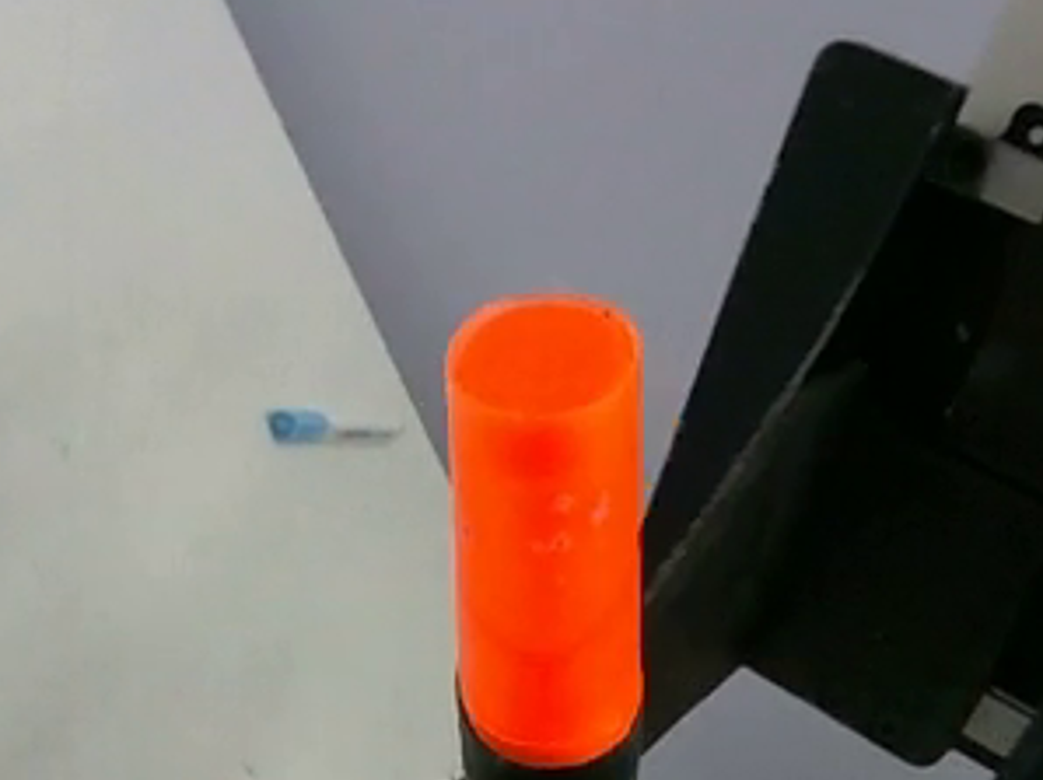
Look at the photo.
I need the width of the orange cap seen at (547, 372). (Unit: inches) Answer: Close to 0.6 inches.
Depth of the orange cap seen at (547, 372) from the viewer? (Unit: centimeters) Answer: The camera is 10.5 centimeters from the orange cap seen at (547, 372).
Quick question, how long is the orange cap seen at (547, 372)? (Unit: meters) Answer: I'd say 0.040 meters.
